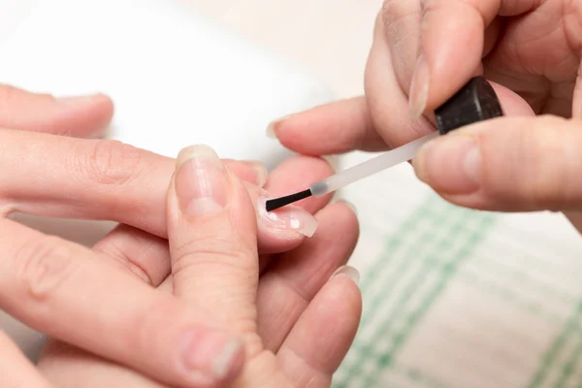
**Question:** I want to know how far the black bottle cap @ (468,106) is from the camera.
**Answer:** 21.4 centimeters.

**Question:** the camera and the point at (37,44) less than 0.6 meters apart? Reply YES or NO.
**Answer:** YES.

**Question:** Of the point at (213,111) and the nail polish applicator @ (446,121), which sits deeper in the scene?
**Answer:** The point at (213,111).

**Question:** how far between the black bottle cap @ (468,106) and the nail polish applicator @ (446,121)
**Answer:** 0.6 centimeters.

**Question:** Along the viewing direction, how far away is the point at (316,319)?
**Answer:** 26.0 centimeters.

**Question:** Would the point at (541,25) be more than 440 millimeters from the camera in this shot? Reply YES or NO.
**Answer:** NO.

